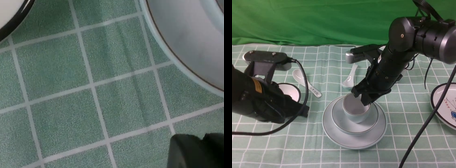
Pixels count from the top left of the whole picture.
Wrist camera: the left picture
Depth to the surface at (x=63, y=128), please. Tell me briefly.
The distance from the camera to the surface at (x=63, y=128) is 0.249 m.
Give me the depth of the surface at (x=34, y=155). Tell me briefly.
The surface at (x=34, y=155) sits 0.243 m from the camera.
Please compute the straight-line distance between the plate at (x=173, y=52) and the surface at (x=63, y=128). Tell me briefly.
Measured in 3D, the distance from the plate at (x=173, y=52) to the surface at (x=63, y=128) is 0.090 m.
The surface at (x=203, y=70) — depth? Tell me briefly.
Along the camera's viewing axis, the surface at (x=203, y=70) is 0.264 m out.
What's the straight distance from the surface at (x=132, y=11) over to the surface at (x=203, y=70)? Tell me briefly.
The distance from the surface at (x=132, y=11) to the surface at (x=203, y=70) is 0.064 m.
